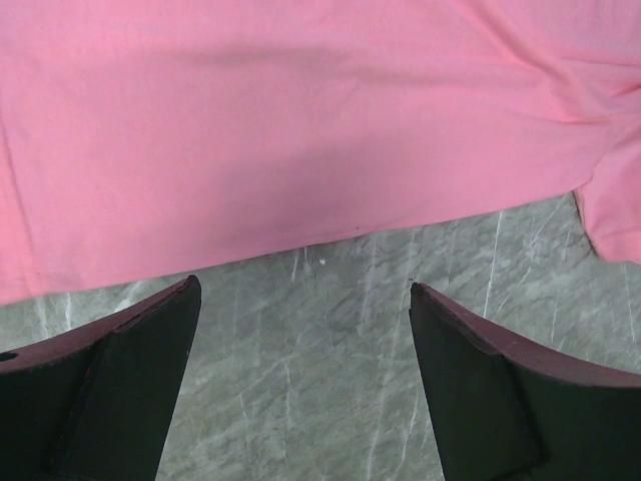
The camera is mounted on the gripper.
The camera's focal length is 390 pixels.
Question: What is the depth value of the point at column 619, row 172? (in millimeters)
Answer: Looks like 331 millimeters.

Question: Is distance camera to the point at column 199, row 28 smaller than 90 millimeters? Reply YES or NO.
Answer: NO

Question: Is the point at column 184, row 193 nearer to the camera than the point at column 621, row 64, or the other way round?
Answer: The closer one is the point at column 184, row 193.

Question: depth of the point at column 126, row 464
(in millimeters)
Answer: Roughly 96 millimeters.

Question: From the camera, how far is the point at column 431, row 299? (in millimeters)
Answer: It's roughly 125 millimeters from the lens.

